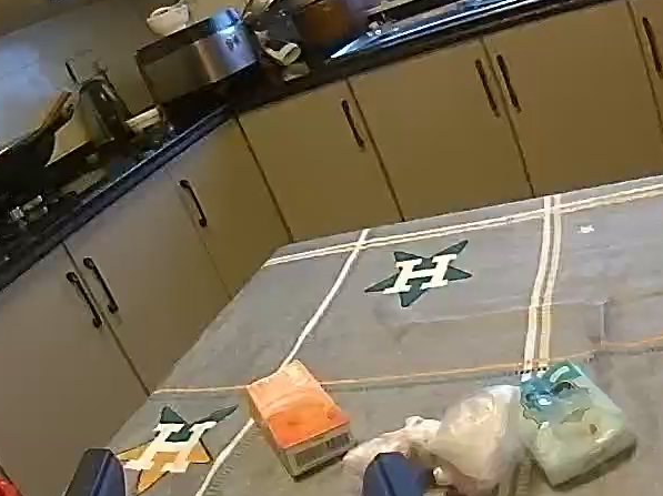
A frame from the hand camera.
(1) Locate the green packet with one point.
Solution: (574, 424)
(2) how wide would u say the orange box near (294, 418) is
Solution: 5.4 cm
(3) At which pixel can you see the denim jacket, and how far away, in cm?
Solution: I can't see the denim jacket here.
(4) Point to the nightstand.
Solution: I can't answer that: there isn't a nightstand in the photo.
